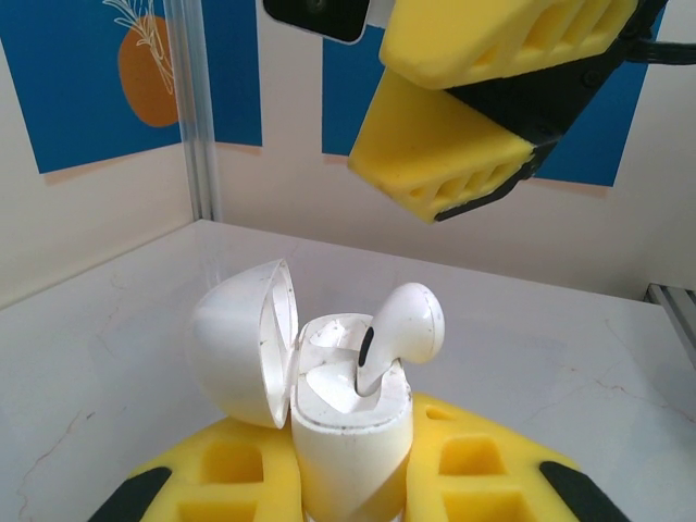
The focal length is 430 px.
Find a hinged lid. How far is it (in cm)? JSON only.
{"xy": [245, 320], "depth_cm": 6.6}
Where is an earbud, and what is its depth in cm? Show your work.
Pixel: (407, 328)
Edges: (359, 355), (440, 308)
Size in pixels = √((440 - 359)² + (355 - 308)²) = 94 px
Actual size ≈ 1.7 cm
Distance = focal length × actual size / size in pixels = 430 × 1.7 / 94 = 7.8 cm
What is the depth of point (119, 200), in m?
0.638
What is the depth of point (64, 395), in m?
0.360
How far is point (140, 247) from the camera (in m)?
0.637
